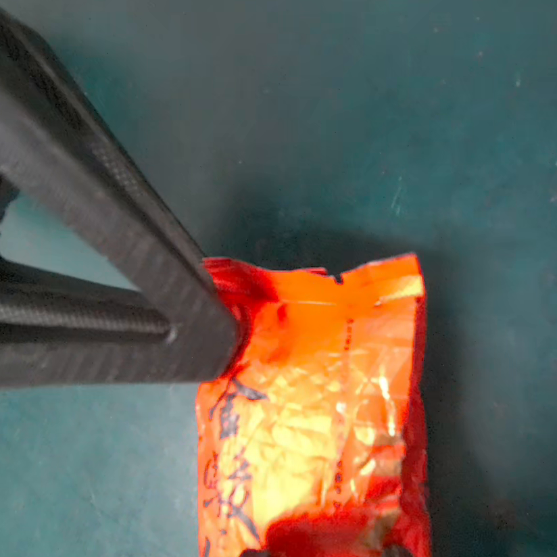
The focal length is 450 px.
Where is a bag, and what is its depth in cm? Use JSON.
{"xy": [310, 420], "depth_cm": 9.6}
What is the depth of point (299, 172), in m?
0.142
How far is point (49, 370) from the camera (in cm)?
9.4
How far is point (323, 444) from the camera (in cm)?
9.4
